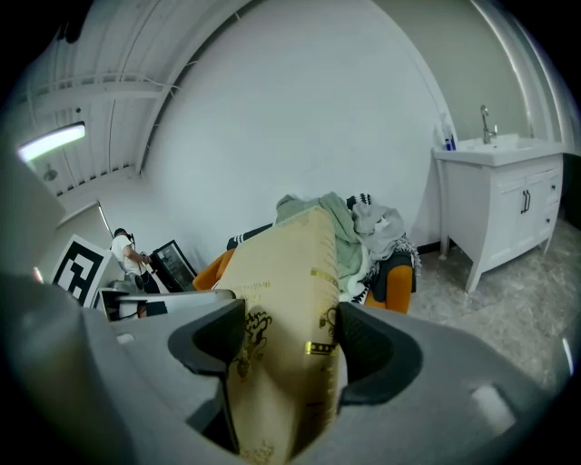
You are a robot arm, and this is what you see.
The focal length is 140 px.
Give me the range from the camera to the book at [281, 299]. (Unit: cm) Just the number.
9.1
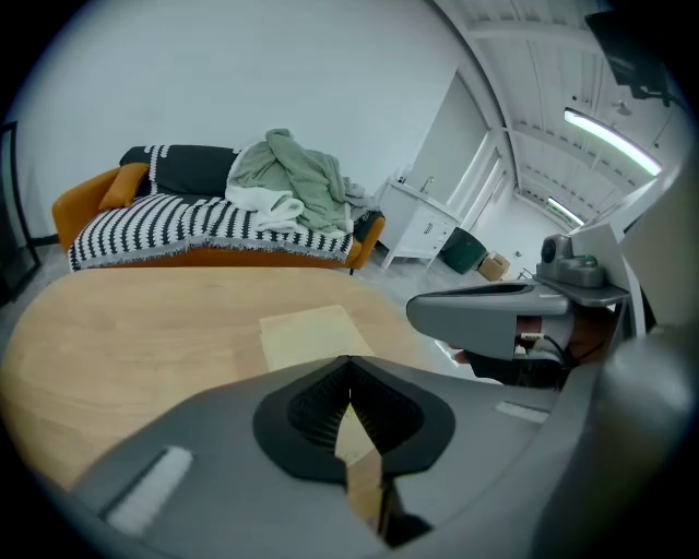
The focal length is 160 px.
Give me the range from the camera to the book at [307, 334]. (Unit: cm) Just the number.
23.2
